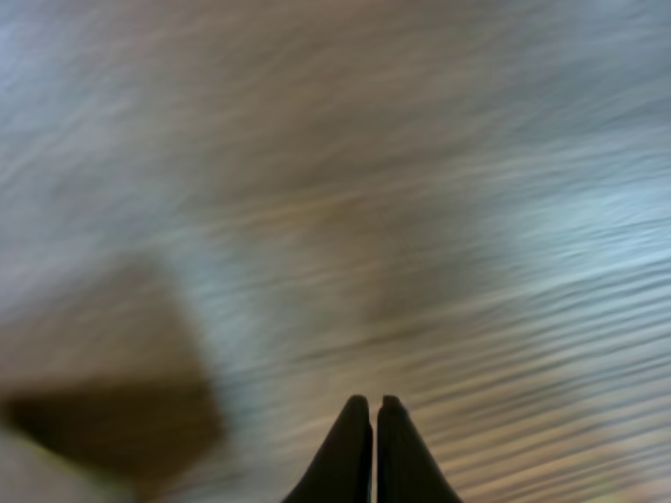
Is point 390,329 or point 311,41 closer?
point 311,41

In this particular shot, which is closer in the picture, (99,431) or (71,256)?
(71,256)

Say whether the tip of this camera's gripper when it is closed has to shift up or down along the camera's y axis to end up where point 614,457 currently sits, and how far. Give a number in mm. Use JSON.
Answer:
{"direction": "down", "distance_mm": 35}

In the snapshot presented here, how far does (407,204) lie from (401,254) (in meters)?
0.012

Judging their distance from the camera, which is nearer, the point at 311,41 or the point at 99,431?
the point at 311,41

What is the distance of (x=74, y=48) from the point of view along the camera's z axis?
0.073m

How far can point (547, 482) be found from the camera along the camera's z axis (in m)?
0.147

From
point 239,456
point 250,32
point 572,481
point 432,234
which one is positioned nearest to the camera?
point 250,32

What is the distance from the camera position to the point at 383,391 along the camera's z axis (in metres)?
0.117

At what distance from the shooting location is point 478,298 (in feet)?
0.344

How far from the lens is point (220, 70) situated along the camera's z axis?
7.6 cm

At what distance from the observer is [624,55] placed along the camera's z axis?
0.079m

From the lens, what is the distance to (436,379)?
0.117 m

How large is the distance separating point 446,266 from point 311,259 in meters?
0.030

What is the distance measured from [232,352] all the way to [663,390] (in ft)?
0.414

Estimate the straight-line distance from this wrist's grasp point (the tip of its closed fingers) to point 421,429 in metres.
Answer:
0.039

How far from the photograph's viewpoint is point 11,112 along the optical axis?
0.253ft

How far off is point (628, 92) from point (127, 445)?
0.139 metres

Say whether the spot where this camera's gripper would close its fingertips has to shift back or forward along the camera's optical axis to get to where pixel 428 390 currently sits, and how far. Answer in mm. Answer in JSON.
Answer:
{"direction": "forward", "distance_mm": 24}

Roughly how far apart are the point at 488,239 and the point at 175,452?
0.315 feet

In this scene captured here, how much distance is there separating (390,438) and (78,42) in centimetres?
7.8

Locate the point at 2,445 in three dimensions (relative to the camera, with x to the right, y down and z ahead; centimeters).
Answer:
(-7.9, 4.6, 11.4)

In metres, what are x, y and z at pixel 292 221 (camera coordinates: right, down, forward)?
(-0.008, -0.006, 0.091)

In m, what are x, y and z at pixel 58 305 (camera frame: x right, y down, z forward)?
(-0.056, 0.011, 0.096)

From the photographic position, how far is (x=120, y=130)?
0.080m

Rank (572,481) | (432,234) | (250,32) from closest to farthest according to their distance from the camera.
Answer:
1. (250,32)
2. (432,234)
3. (572,481)

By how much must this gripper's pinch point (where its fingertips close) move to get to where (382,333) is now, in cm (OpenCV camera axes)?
(0.3, -1.5, 1.3)
